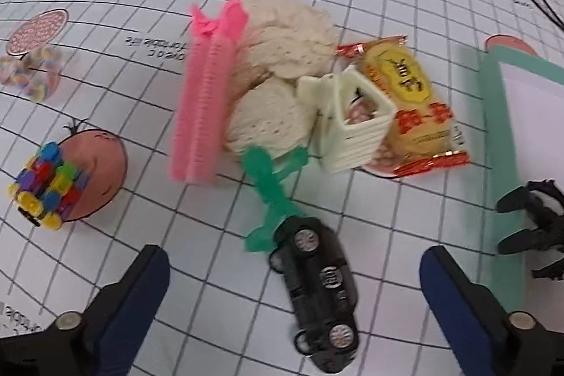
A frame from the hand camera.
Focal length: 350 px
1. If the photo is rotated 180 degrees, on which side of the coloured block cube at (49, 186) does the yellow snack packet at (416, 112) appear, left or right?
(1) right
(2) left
2
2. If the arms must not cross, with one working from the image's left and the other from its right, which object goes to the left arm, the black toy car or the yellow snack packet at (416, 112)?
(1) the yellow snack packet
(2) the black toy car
2
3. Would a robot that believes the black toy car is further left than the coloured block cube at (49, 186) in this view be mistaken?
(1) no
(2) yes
2
